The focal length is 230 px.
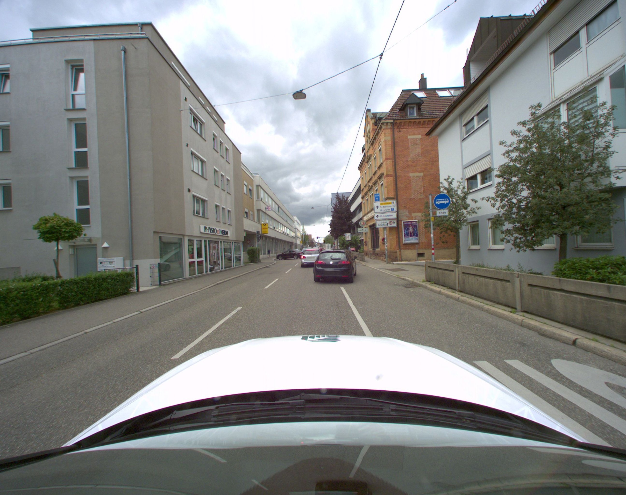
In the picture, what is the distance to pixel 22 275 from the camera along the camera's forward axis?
9.72m

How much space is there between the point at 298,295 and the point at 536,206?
682 centimetres

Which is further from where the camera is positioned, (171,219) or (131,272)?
(171,219)

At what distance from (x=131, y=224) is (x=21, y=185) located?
5.54 m

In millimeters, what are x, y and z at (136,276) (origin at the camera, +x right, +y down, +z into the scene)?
(-7124, 1187, 9228)

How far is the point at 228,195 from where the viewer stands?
2061cm

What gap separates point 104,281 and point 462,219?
1608 centimetres

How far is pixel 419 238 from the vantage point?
1920cm

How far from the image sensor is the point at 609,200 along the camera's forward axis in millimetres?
5403

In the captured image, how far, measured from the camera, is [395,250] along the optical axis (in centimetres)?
1915

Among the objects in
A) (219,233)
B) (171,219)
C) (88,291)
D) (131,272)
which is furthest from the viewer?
(219,233)

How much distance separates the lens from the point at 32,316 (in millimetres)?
6131

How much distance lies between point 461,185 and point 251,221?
85.6ft

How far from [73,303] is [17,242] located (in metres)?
8.35

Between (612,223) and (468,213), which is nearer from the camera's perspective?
(612,223)

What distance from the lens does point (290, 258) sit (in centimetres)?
3519

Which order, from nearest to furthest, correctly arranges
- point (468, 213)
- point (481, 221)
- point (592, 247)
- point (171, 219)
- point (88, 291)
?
point (592, 247), point (88, 291), point (468, 213), point (481, 221), point (171, 219)

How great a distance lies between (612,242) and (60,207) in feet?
67.8

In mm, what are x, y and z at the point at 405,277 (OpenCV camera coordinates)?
(3969, 1380, 10537)

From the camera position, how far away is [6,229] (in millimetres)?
11146

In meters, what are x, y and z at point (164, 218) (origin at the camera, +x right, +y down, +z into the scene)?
(-7.75, -1.40, 11.86)

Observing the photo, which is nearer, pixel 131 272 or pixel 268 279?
pixel 131 272

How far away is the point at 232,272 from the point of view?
1665 cm
